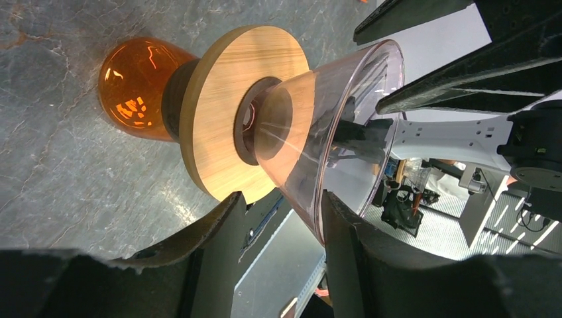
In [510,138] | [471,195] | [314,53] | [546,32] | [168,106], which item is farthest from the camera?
[471,195]

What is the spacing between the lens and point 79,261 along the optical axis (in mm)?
34

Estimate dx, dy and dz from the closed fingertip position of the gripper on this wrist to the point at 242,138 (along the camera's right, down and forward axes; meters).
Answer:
(-0.025, -0.032, 0.029)

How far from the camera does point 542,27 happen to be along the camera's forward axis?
0.372ft

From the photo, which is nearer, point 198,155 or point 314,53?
point 198,155

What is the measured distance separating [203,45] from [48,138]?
16.4 cm

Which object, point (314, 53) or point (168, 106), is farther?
point (314, 53)

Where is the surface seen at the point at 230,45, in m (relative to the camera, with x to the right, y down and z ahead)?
(-0.029, -0.060, 0.149)

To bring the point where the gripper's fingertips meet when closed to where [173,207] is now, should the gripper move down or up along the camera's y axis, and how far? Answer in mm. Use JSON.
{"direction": "down", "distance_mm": 37}

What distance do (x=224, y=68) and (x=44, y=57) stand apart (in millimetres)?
145

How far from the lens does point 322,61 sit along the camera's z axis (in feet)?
1.692

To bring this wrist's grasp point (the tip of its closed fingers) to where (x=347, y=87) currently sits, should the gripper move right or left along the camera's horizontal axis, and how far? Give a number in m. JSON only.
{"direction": "right", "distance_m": 0.027}

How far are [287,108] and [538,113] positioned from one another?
370mm

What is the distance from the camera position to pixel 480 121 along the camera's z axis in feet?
1.316

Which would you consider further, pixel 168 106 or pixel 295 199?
pixel 168 106

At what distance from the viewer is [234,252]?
0.380 ft

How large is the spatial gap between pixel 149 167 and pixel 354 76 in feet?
0.806

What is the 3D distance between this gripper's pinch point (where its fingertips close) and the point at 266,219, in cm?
38.2

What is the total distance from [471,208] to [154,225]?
3.811 feet

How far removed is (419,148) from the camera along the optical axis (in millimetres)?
471

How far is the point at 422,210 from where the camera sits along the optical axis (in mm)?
3950

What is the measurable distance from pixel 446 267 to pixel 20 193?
277 mm

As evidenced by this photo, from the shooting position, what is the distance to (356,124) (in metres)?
0.191

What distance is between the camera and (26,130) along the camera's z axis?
201 millimetres

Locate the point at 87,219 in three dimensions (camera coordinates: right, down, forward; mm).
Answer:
(-179, 54, 257)

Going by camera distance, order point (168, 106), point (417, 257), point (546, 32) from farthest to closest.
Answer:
point (168, 106)
point (546, 32)
point (417, 257)

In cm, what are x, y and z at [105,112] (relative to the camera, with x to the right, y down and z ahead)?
(-15.3, -4.0, 24.1)
